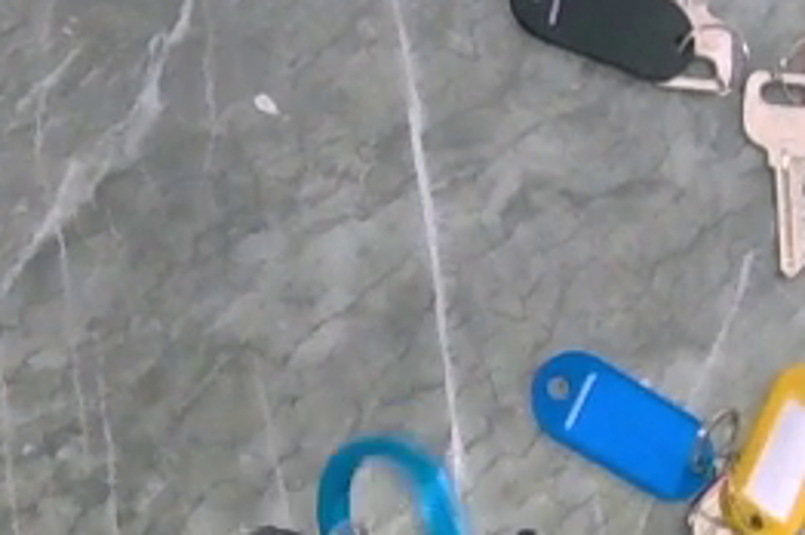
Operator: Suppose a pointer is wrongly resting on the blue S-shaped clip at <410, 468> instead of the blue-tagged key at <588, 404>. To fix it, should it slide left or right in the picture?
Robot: Right
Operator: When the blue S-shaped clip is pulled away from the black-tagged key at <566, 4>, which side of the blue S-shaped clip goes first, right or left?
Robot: Left
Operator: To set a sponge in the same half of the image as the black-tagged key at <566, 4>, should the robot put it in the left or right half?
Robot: Right
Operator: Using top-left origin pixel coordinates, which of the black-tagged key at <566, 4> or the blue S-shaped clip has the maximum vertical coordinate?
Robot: The blue S-shaped clip
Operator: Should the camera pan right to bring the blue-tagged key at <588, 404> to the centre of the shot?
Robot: Yes
